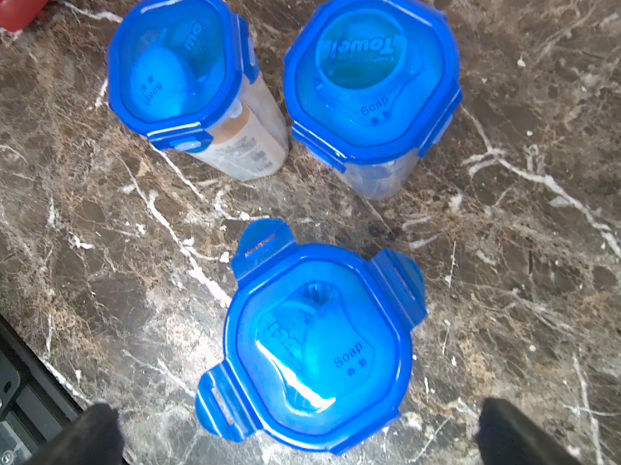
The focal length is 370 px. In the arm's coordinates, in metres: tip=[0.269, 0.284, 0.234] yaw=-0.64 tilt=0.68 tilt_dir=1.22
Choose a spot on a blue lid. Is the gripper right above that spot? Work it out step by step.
Blue lid: at (324, 314)
Spot straight below the gripper: (338, 363)
Offset right in the image ≈ -0.006 m
Offset up in the image ≈ 0.020 m
Image right, in the arm's axes = (cos(yaw), sin(yaw)) = (cos(-0.64), sin(-0.64)) = (0.802, -0.597)
Image up, in the arm's axes = (-sin(yaw), cos(yaw)) = (0.597, 0.802)
Move = offset right * image right + offset up * image up = -0.006 * (0.802, -0.597) + 0.020 * (0.597, 0.802) = (0.007, 0.020) m
New position = tip + move = (0.269, 0.284) + (0.007, 0.020) = (0.276, 0.304) m
Length of the move = sqrt(0.007^2 + 0.020^2) = 0.021 m
Lined up (within 0.02 m)? 0.021 >= 0.02, so no
